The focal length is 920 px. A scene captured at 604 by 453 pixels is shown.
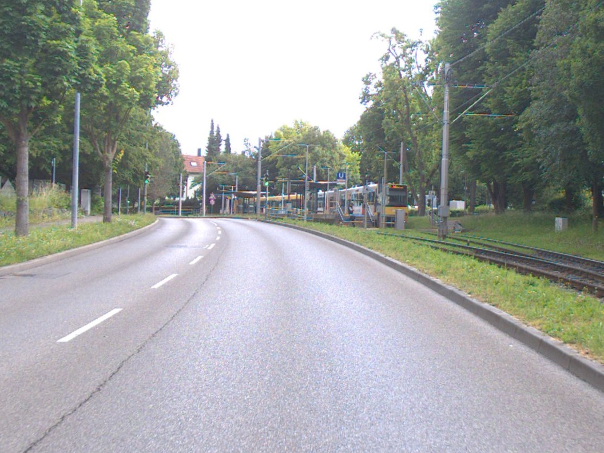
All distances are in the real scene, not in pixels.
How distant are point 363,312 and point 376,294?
2149 mm

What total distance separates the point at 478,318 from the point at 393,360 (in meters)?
3.10

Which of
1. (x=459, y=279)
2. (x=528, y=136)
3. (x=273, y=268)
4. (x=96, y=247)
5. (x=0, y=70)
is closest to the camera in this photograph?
(x=459, y=279)

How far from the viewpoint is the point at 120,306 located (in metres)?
13.0

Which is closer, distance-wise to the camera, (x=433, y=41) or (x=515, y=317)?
(x=515, y=317)

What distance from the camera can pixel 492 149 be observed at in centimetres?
5717

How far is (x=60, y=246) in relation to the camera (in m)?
23.7

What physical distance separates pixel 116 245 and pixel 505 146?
109 feet

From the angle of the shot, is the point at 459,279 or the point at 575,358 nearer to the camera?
the point at 575,358

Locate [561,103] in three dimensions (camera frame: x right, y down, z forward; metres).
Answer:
(11.63, -5.27, 40.81)

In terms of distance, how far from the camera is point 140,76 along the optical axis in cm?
3474

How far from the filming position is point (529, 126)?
164 ft

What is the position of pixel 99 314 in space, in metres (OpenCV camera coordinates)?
(-2.66, 1.10, 12.33)

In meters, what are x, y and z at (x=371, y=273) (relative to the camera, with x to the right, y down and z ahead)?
(1.41, 0.90, 18.68)

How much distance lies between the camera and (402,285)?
15951 mm

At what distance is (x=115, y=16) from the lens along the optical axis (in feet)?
125

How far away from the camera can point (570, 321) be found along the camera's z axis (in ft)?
32.7

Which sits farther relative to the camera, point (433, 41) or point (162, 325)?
point (433, 41)

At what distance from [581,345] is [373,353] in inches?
77.8

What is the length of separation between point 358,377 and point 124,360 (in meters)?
2.39

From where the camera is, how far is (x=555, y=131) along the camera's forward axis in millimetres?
40303

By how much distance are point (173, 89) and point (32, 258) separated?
1917cm

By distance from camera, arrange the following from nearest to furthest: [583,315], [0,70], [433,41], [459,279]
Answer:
[583,315]
[459,279]
[0,70]
[433,41]
